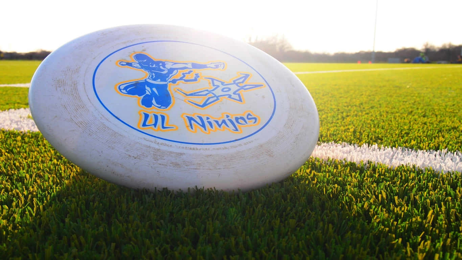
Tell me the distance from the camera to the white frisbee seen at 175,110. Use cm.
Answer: 45.2
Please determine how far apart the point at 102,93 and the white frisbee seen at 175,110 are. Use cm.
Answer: 6.8
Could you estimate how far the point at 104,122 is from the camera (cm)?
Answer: 43.0
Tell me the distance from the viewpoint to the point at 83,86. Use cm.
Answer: 45.2
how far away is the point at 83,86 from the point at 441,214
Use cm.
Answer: 33.0
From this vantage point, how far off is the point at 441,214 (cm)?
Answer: 40.2
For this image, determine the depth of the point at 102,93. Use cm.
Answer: 45.0
